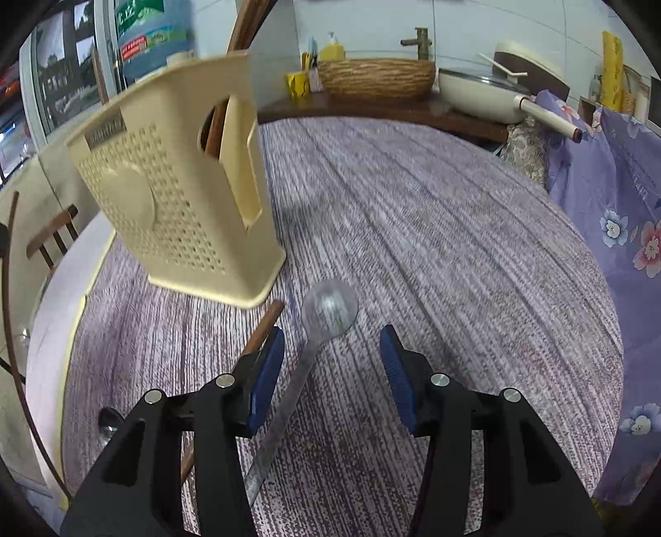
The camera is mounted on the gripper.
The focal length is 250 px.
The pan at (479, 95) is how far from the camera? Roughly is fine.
0.44 metres.
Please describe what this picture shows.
The picture shows a robotic gripper with two dark fingers above a round table with a streaked covering, on which there are spoons and a cream plastic container, with kitchen items visible in the background.
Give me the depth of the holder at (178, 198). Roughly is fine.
0.11 metres.
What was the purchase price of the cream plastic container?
The photo cannot show that.
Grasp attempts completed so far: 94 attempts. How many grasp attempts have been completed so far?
A total of 94 grasp attempts have been completed so far.
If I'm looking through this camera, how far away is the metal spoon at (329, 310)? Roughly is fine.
0.17 metres.
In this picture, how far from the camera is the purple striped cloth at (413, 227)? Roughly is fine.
0.22 metres.
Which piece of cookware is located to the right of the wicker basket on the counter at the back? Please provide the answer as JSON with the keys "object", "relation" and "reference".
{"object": "pan", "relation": "right of", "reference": "wicker basket"}
